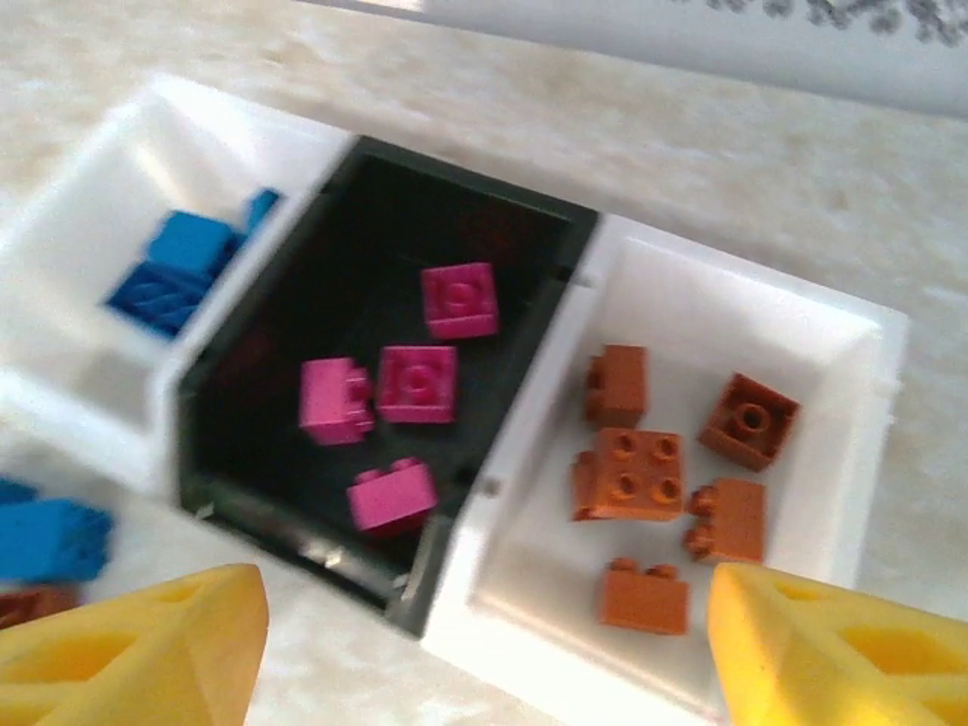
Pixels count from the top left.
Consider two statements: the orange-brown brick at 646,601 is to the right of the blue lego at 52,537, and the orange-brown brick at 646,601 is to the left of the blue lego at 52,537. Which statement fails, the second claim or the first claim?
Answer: the second claim
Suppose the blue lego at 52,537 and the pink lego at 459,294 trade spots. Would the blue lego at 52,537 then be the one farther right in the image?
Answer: yes
